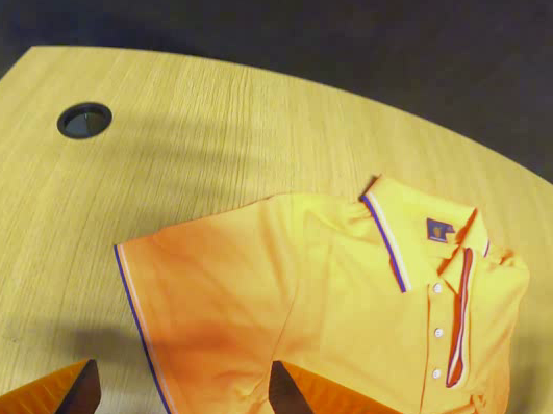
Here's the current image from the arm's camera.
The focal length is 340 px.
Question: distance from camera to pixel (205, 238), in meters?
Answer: 0.26 m

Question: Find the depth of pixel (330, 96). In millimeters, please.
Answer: 430 mm

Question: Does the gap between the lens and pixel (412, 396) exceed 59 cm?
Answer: no

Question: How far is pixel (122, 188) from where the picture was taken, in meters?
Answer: 0.27 m

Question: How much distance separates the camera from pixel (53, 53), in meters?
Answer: 0.33 m

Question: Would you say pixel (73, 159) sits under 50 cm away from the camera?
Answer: yes

